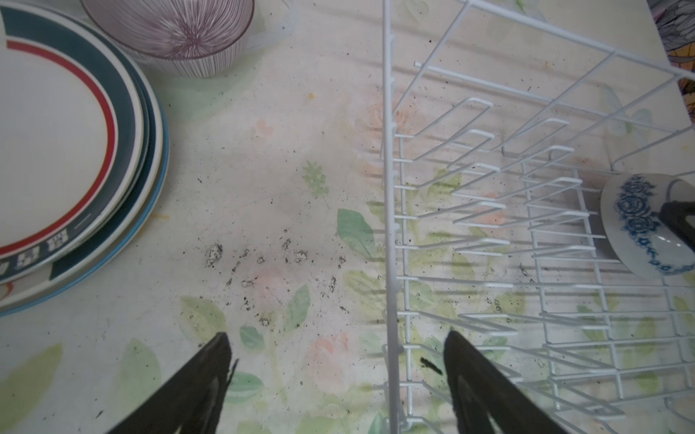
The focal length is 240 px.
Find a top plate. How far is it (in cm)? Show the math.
Location: (71, 110)
Opposite edges: (71, 21), (71, 248)
Apparent size = 248 − 21 = 227 px
Real size ≈ 14.9 cm
Distance = focal length × real size ÷ apparent size = 240 × 14.9 ÷ 227 = 15.8 cm
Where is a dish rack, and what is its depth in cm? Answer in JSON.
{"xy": [606, 345], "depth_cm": 27.6}
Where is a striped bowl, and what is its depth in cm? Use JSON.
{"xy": [186, 38], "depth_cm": 21.8}
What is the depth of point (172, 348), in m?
0.179
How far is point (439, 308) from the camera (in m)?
0.236
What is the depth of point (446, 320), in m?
0.233
